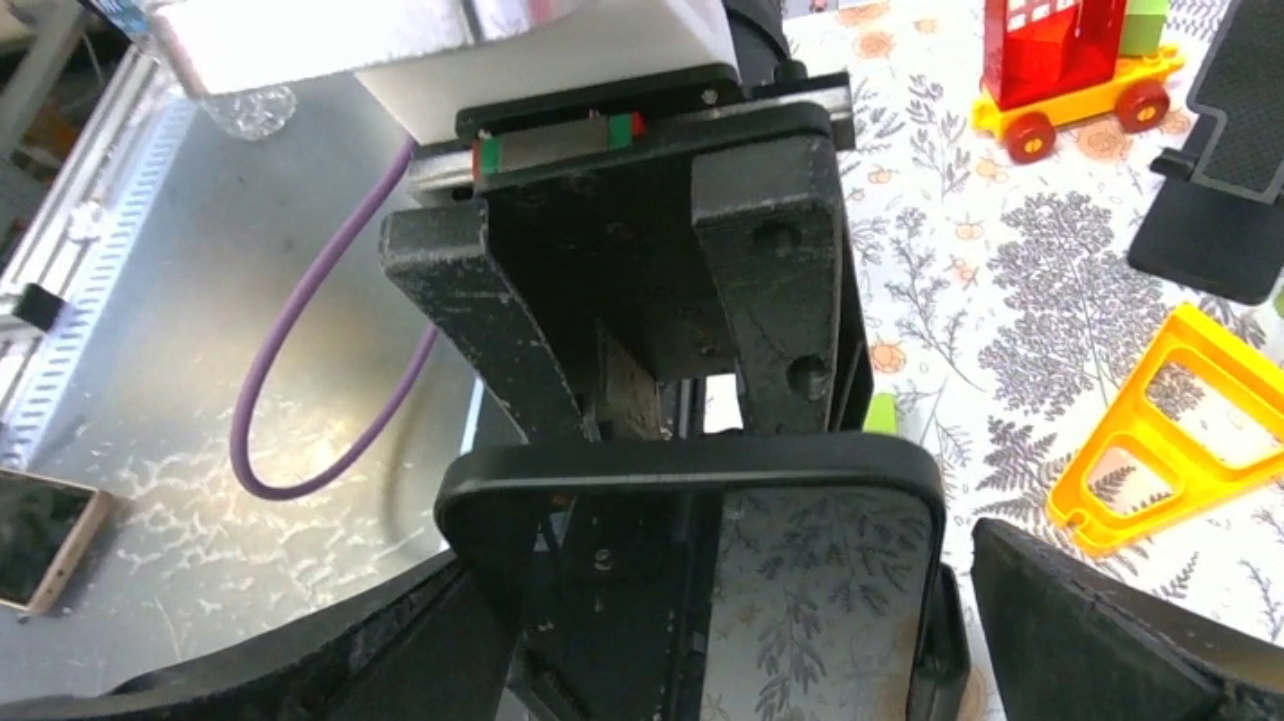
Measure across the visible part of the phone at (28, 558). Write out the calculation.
Physical size ≈ 8.4 cm
Edges: (17, 608), (47, 478)
Apparent size = √((47 − 17)² + (608 − 478)²) = 133 px
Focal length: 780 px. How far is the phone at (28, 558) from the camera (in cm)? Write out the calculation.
Depth = focal length × physical size / apparent size = 780 × 8.4 / 133 = 49.3 cm
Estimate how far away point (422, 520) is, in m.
0.437
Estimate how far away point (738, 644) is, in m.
0.129
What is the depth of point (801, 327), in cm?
14.0
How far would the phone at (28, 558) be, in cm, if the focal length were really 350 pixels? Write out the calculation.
Depth = focal length × physical size / apparent size = 350 × 8.4 / 133 = 22.1 cm
